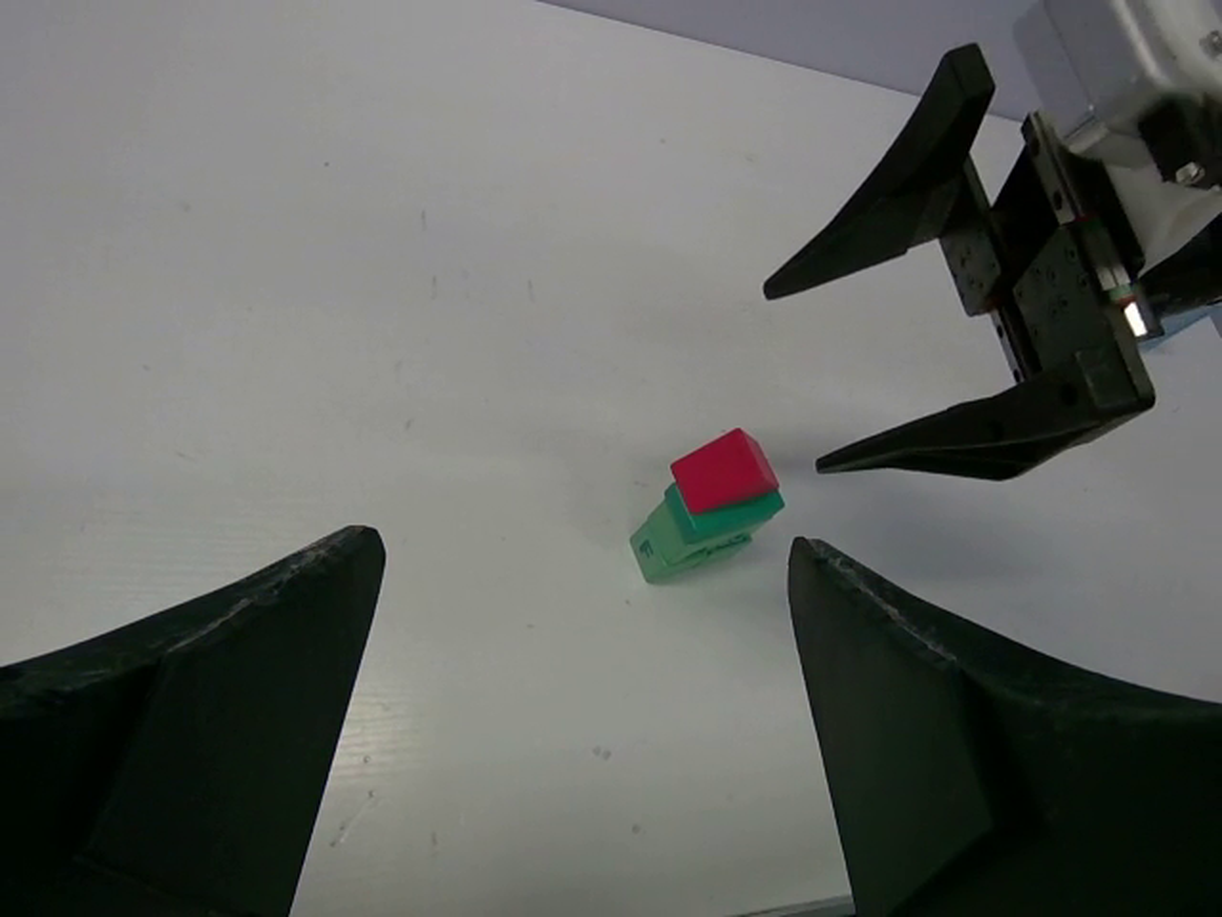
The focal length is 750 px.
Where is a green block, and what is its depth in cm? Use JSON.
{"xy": [722, 524], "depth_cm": 38.9}
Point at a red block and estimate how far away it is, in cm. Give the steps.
Position in the image: (728, 472)
Edges: (680, 492), (764, 456)
Size in the image = sqrt((764 - 680)^2 + (492 - 456)^2) = 91 px
Actual size: about 4.6 cm
Depth = focal length * actual size / size in the image = 750 * 4.6 / 91 = 37.9 cm
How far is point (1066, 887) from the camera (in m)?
0.063
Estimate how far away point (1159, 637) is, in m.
0.553
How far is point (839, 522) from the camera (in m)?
0.505
